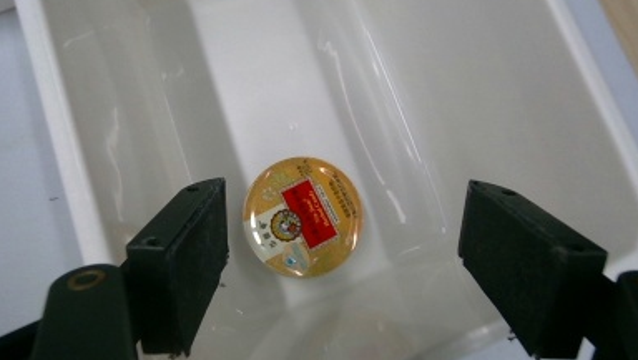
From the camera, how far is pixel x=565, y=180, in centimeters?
16.7 centimetres
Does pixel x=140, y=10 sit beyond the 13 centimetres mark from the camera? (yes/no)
Yes
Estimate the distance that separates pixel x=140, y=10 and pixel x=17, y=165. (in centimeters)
12.4 centimetres
